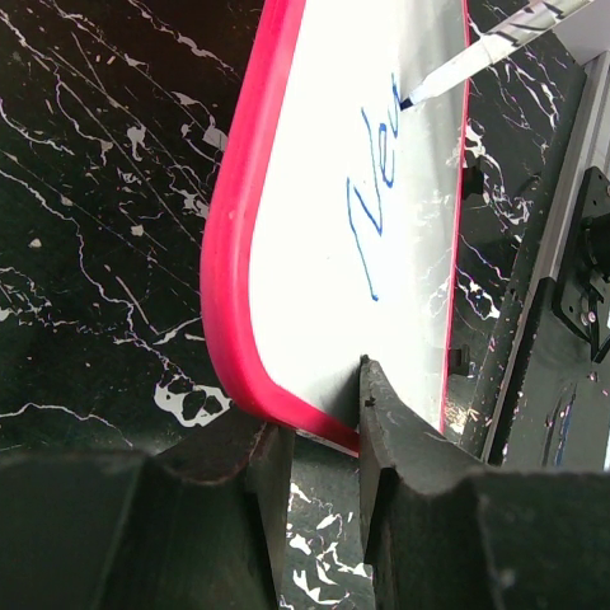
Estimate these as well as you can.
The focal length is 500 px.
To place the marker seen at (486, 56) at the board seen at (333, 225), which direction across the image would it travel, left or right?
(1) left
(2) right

(1)

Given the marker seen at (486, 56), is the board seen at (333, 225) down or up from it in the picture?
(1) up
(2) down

(2)

